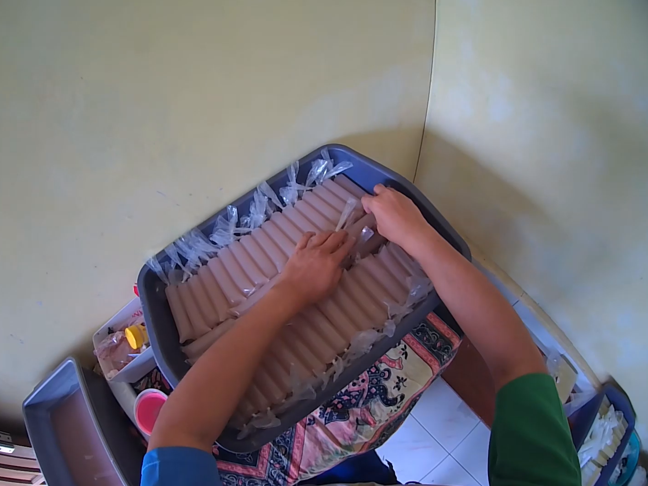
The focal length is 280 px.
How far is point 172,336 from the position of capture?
15.52 inches

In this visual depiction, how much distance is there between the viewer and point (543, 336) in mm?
743

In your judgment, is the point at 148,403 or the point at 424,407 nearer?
the point at 148,403

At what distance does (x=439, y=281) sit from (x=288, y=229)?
0.942 feet

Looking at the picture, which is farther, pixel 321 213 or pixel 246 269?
pixel 321 213

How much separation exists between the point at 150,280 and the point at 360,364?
37.6 centimetres

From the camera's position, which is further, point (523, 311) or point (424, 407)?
point (424, 407)

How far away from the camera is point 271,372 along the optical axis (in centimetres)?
37.8

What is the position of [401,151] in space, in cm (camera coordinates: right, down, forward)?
(24.5, -28.3, 82.1)

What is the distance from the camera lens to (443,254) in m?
0.374

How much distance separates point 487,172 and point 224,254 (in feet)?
2.455

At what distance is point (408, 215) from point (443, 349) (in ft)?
0.858

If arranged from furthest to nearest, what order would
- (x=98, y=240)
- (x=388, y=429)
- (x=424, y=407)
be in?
1. (x=424, y=407)
2. (x=388, y=429)
3. (x=98, y=240)

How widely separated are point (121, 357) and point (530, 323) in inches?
47.56

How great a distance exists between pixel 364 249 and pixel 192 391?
0.354 metres

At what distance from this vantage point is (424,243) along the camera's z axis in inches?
15.32

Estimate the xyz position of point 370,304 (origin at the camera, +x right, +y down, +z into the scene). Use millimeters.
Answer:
(75, 98, 436)

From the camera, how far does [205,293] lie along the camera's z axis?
0.451m

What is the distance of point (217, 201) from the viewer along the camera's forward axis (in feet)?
1.522

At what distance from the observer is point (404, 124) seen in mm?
718

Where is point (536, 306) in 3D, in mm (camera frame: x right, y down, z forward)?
(782, 223, 785)

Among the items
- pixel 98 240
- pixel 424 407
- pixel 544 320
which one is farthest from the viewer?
pixel 424 407

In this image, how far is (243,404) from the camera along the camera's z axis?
344 mm
